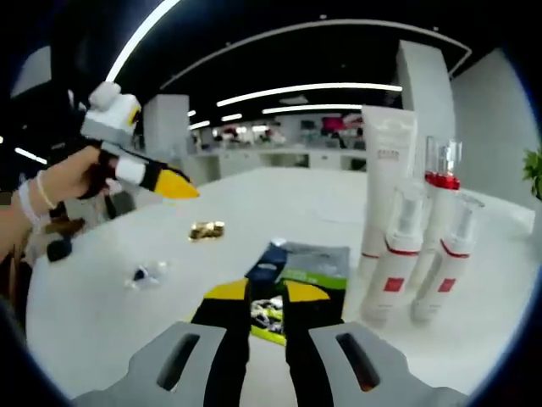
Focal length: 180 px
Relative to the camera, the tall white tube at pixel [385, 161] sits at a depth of 14 centimeters.
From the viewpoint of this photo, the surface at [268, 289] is 18 centimeters away.
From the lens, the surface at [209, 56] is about 227 centimeters away.
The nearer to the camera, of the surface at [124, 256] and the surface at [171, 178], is the surface at [171, 178].
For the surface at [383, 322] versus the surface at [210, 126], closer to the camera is the surface at [383, 322].
